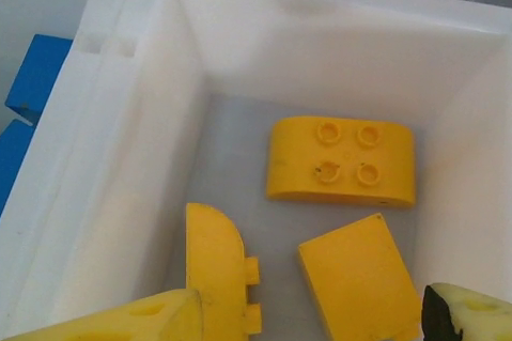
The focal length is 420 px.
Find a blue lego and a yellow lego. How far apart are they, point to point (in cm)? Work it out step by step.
Blue lego: at (46, 55), depth ≈ 16.0 cm
Yellow lego: at (324, 159), depth ≈ 16.3 cm
Gap in the image plane ≈ 11.4 cm
Depth gap = 16.3 − 16.0 = 0.3 cm
Straight-line distance = √(gap in the image plane² + depth gap²) = √(11.4² + 0.3²) = 11.4 cm
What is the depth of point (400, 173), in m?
0.168
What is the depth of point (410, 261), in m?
0.173
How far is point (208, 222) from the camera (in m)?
0.143
